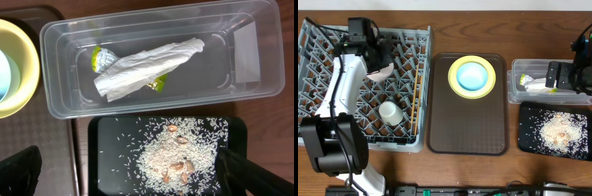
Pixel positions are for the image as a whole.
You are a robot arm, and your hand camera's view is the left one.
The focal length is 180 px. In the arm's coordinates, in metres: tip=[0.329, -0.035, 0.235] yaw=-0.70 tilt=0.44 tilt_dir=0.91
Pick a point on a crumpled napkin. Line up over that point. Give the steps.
Crumpled napkin: at (143, 62)
Spot straight below the gripper: (128, 117)
Gap right in the image ≈ 0.024 m
Gap up in the image ≈ 0.097 m
Image right, in the arm's axes = (cos(yaw), sin(yaw)) = (cos(-0.70), sin(-0.70)) = (0.765, -0.644)
Image up, in the arm's axes = (-sin(yaw), cos(yaw)) = (0.644, 0.765)
Move = gap right × image right + gap up × image up = 0.024 × (0.765, -0.644) + 0.097 × (0.644, 0.765) = (0.081, 0.059) m
Target = tip + move = (0.329, -0.035) + (0.081, 0.059) = (0.410, 0.024) m
Length of the move = √(0.081² + 0.059²) = 0.100 m
Already lined up (within 0.02 m)? 0.100 ≥ 0.02, so no
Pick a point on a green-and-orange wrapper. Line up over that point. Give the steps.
Green-and-orange wrapper: at (101, 56)
Spot straight below the gripper: (128, 117)
Gap right in the image ≈ -0.049 m
Gap up in the image ≈ 0.109 m
Image right, in the arm's axes = (cos(yaw), sin(yaw)) = (cos(-0.70), sin(-0.70)) = (0.765, -0.644)
Image up, in the arm's axes = (-sin(yaw), cos(yaw)) = (0.644, 0.765)
Move = gap right × image right + gap up × image up = -0.049 × (0.765, -0.644) + 0.109 × (0.644, 0.765) = (0.033, 0.115) m
Target = tip + move = (0.329, -0.035) + (0.033, 0.115) = (0.362, 0.080) m
Length of the move = √(0.033² + 0.115²) = 0.120 m
Already lined up (within 0.02 m)? 0.120 ≥ 0.02, so no
